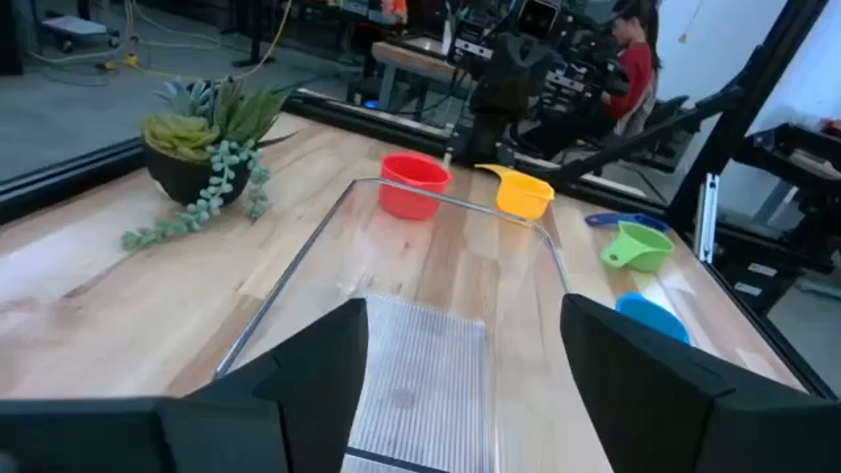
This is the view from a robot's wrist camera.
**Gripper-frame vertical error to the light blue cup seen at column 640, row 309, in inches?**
5.8 inches down

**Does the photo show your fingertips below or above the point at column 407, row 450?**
above

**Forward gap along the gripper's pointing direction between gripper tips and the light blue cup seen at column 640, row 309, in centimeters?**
26.9 centimeters

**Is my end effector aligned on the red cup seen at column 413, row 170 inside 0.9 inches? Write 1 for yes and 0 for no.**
0

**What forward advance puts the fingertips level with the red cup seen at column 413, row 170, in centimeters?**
44.4 centimeters

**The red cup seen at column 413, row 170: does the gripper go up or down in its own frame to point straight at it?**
down

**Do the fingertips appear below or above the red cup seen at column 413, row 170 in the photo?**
below

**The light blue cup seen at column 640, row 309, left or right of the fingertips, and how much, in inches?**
7.8 inches to the right

